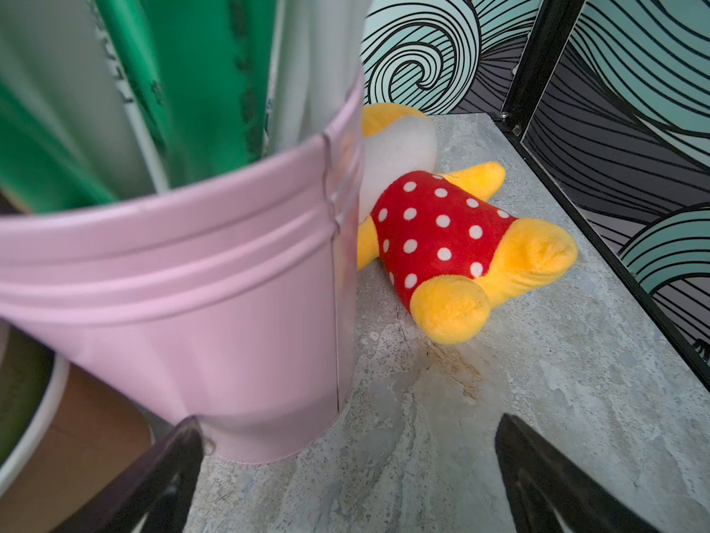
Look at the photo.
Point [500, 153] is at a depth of 33.5 cm.
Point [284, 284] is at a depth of 6.5 cm.
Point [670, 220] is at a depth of 26.9 cm.
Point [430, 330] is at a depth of 15.5 cm.
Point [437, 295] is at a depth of 15.4 cm.
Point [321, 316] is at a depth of 8.5 cm.
